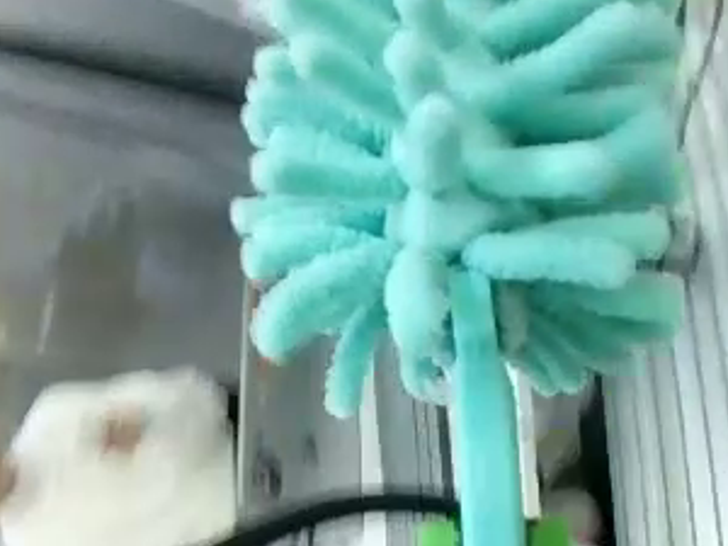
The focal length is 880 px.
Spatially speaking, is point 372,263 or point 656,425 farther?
point 656,425

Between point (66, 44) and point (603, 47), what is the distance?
42.7 centimetres

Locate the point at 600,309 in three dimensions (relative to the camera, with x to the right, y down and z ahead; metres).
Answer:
(0.037, 0.005, 0.133)

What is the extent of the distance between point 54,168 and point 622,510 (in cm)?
242.0

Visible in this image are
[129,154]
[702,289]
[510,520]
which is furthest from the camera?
[129,154]

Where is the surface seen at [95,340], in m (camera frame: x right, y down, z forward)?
(-0.819, 0.197, 2.580)

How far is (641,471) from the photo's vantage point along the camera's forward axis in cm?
77.7

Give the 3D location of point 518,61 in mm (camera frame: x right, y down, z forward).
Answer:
(22, -31, 125)

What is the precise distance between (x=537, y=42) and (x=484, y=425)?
0.057 m

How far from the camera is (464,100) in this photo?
123 millimetres

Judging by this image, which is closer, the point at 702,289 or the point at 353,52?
the point at 353,52

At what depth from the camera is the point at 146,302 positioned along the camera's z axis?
270.0 cm

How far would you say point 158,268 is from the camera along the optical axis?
2766mm

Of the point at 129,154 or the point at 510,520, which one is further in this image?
the point at 129,154

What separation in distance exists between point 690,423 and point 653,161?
680 millimetres

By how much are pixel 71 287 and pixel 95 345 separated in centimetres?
20.2

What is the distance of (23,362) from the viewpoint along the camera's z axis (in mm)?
2444

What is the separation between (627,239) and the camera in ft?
0.398

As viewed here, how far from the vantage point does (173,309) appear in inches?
107.33

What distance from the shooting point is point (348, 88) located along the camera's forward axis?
0.434 feet

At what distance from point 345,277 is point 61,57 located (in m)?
0.410

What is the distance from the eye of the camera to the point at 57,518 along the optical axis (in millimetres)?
1436

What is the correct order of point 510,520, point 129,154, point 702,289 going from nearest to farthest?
point 510,520
point 702,289
point 129,154
